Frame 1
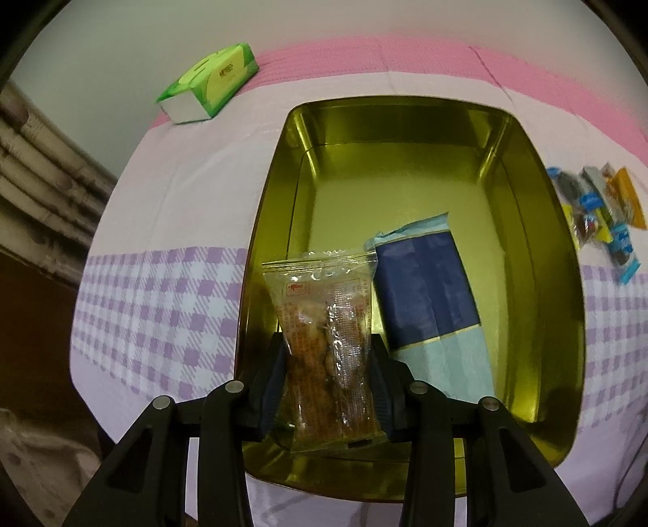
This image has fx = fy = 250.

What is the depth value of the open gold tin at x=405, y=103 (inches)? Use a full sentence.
The range from the camera to the open gold tin at x=405, y=103 is 5.6 in.
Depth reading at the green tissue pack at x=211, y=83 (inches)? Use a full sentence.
The distance from the camera to the green tissue pack at x=211, y=83 is 8.9 in.
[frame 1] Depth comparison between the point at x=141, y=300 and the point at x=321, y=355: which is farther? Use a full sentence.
For the point at x=141, y=300 versus the point at x=321, y=355, the deeper object is the point at x=141, y=300.
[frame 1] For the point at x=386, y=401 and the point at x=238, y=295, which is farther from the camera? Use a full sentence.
Of the point at x=386, y=401 and the point at x=238, y=295, the one with the larger depth is the point at x=238, y=295.
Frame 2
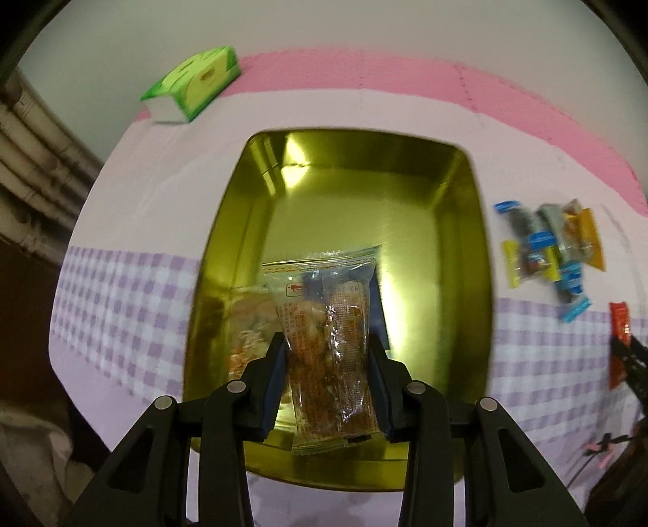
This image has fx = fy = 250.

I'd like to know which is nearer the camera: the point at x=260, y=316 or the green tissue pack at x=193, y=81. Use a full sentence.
Of the point at x=260, y=316 and the green tissue pack at x=193, y=81, the one in front from the camera's view is the point at x=260, y=316.
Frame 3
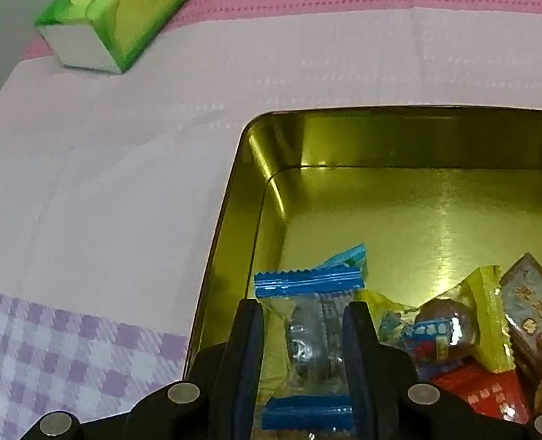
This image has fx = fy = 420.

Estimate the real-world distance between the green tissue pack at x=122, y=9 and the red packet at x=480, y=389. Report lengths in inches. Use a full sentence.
The vector from the green tissue pack at x=122, y=9 to the red packet at x=480, y=389 has a length of 13.4 in.
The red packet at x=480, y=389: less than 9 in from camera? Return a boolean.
True
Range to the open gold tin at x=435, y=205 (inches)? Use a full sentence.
Along the camera's viewing axis, the open gold tin at x=435, y=205 is 7.9 in out.
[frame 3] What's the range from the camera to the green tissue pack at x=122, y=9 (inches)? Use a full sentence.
Along the camera's viewing axis, the green tissue pack at x=122, y=9 is 11.5 in out.
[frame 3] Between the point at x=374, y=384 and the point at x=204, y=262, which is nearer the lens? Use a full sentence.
Checking the point at x=204, y=262 against the point at x=374, y=384, the one with less depth is the point at x=374, y=384.
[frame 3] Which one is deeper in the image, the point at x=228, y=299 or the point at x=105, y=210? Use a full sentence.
For the point at x=105, y=210 versus the point at x=228, y=299, the deeper object is the point at x=105, y=210.
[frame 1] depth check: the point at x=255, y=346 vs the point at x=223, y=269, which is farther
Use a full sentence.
As for the point at x=255, y=346 and the point at x=223, y=269, the farther away is the point at x=223, y=269.
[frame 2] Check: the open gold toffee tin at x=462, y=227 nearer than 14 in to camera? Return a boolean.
True
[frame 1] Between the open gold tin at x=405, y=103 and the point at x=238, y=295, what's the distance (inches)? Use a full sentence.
The distance of the open gold tin at x=405, y=103 from the point at x=238, y=295 is about 7.1 in.
